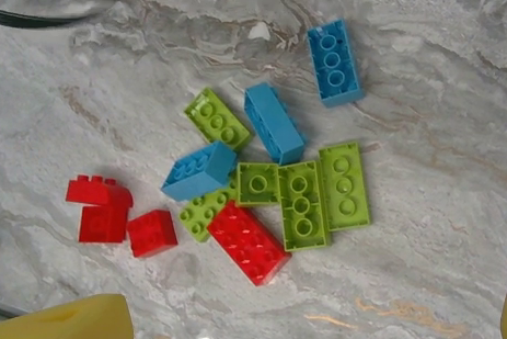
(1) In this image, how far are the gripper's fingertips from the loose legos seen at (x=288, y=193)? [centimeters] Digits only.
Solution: 23.9
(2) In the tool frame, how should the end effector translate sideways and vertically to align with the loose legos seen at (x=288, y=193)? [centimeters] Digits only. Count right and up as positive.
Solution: (-1.8, -10.0)
